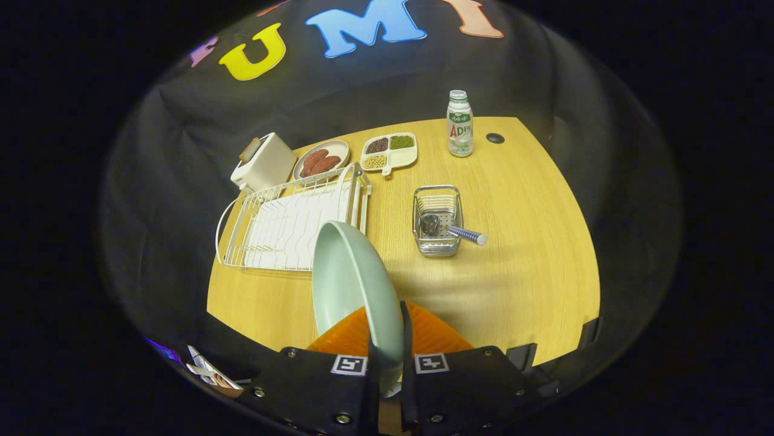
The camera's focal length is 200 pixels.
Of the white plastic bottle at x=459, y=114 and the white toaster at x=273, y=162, the white plastic bottle is taller.
